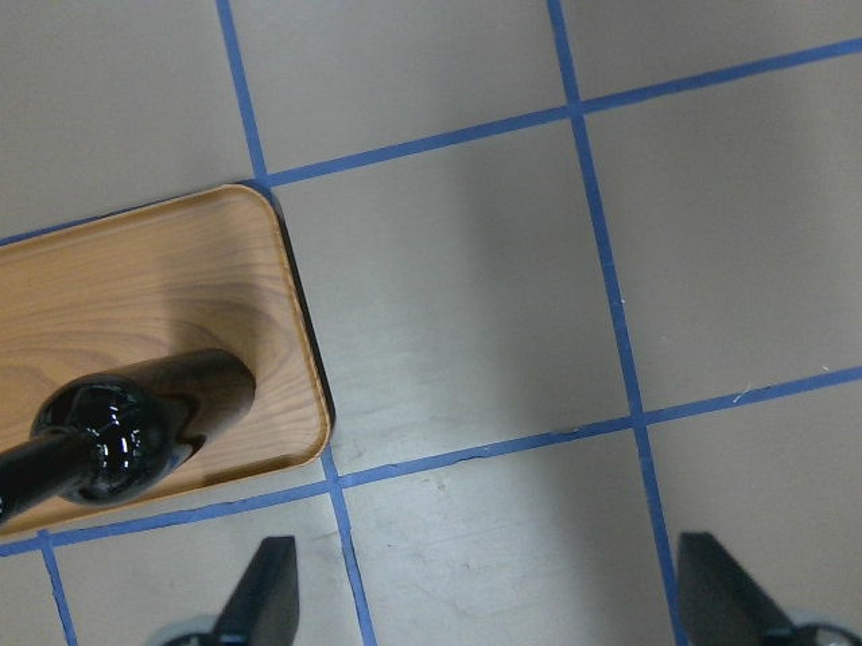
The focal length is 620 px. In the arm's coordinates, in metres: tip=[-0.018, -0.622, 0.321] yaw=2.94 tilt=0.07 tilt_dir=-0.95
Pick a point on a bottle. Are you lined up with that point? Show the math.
Bottle: pixel (115, 429)
Going straight down, the gripper lands at: (471, 374)
Gap right in the image ≈ -0.182 m
Gap up in the image ≈ -0.004 m
Image right, in the arm's axes = (cos(yaw), sin(yaw)) = (cos(2.94), sin(2.94)) = (-0.980, 0.200)
Image up, in the arm's axes = (-sin(yaw), cos(yaw)) = (-0.200, -0.980)
Move = gap right × image right + gap up × image up = -0.182 × (-0.980, 0.200) + (-0.004) × (-0.200, -0.980) = (0.179, -0.032) m
Goal = tip + move = (-0.018, -0.622) + (0.179, -0.032) = (0.161, -0.654) m
Distance to move = √(0.179² + (-0.032)²) = 0.182 m
Lined up (within 0.02 m)? 0.182 ≥ 0.02, so no
